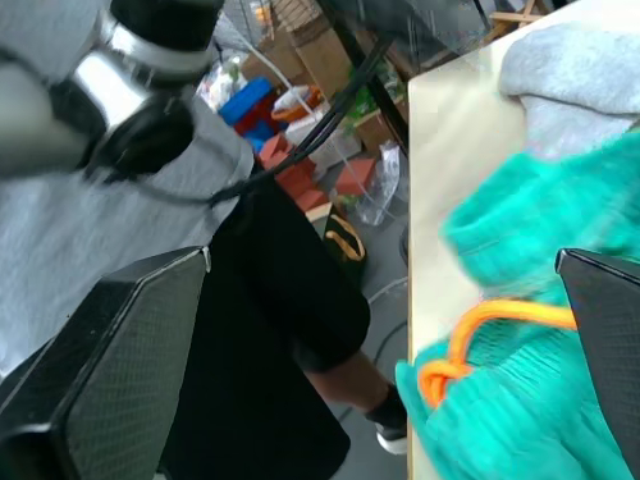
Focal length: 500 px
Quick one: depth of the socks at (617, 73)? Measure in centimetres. Around 32.6 centimetres
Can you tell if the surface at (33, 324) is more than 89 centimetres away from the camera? No
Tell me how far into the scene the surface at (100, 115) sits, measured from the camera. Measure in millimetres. Around 272 millimetres
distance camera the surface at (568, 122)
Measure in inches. Around 12.9 inches
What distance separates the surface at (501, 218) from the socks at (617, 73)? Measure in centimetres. Around 19.6 centimetres
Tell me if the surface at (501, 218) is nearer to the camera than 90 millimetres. No
